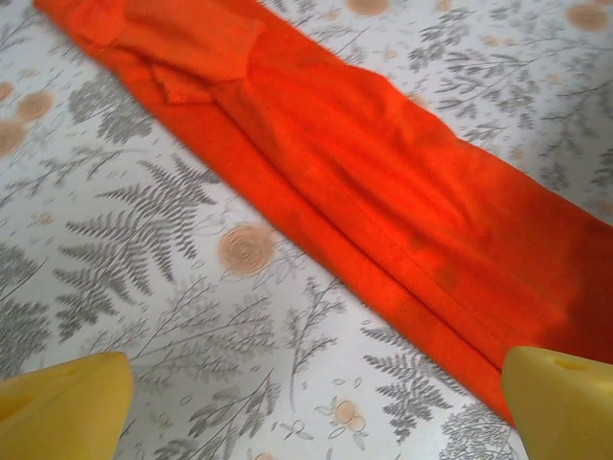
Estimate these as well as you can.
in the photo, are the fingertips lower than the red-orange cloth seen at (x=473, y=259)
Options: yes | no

yes

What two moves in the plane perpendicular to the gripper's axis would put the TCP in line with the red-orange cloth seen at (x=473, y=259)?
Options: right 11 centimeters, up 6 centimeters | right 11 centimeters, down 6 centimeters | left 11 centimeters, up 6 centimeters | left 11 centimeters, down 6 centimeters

right 11 centimeters, down 6 centimeters

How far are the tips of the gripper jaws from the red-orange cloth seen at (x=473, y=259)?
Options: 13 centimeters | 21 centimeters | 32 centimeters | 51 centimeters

21 centimeters

